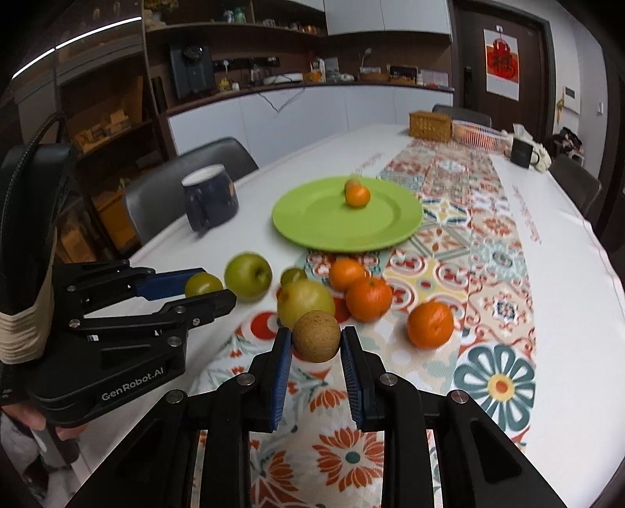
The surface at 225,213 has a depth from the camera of 37 centimeters.
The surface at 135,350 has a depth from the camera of 7 centimeters.
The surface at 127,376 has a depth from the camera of 6 centimeters.
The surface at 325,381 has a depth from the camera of 18 centimeters.
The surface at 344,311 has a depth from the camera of 23 centimeters.
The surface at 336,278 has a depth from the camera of 23 centimeters.
